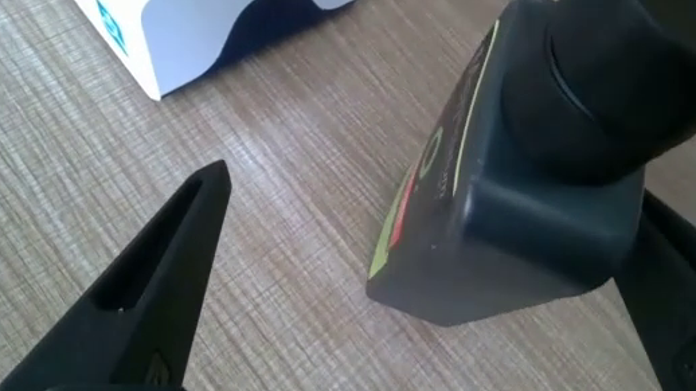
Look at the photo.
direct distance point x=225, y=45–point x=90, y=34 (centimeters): 6.5
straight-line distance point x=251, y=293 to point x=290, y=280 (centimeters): 1.6
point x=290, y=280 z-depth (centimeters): 17.3
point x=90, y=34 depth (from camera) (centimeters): 19.8
